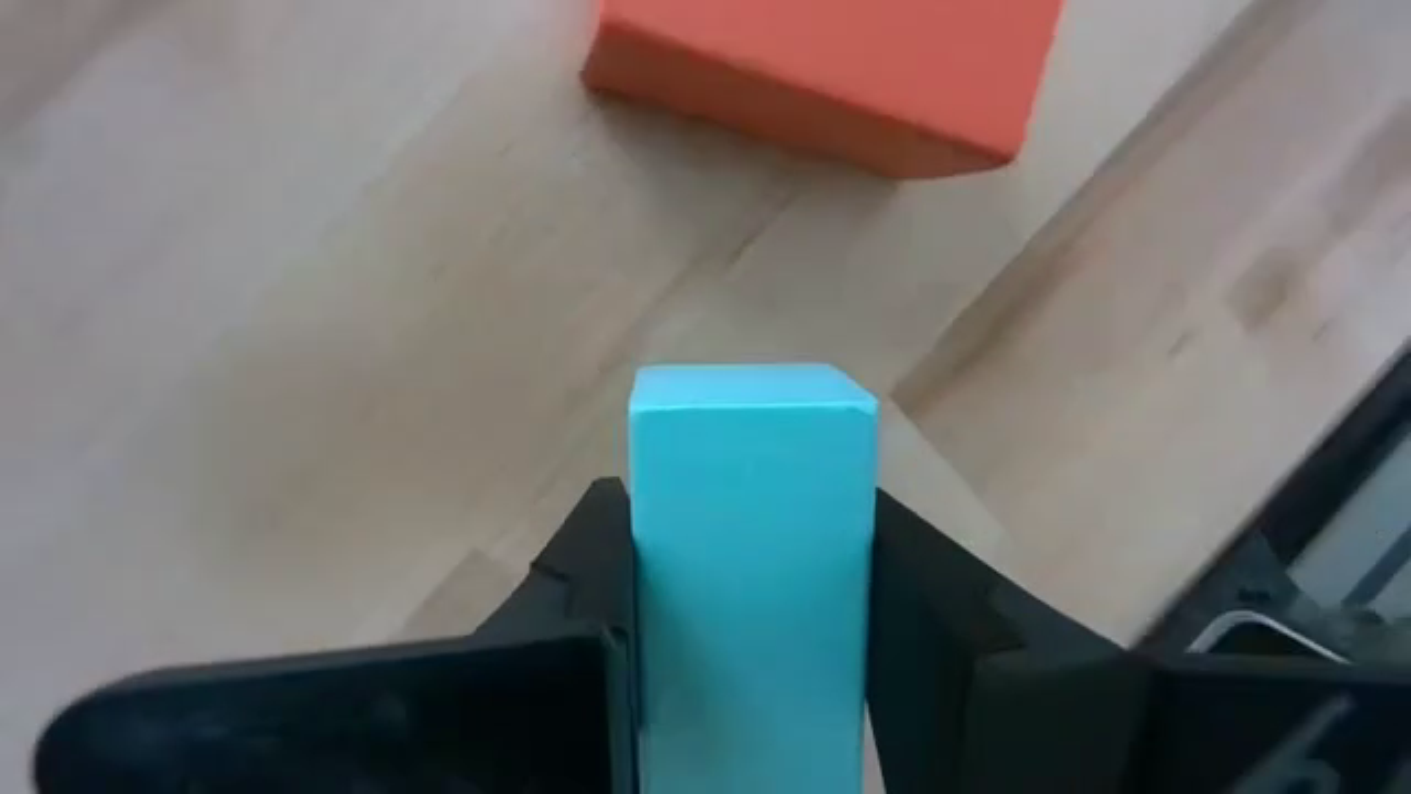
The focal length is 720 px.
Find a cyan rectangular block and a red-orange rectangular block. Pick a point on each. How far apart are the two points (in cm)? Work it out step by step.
Cyan rectangular block: at (750, 550), depth: about 8.6 cm
Red-orange rectangular block: at (827, 65), depth: about 9.2 cm
Difference in the image plane: about 6.2 cm
Depth difference = 9.2 - 8.6 = 0.6 cm
Total distance = sqrt(difference in the image plane^2 + depth difference^2) = sqrt(6.2^2 + 0.6^2) = 6.2 cm
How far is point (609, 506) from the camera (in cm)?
9.6
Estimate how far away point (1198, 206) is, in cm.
14.7
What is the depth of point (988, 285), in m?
0.138
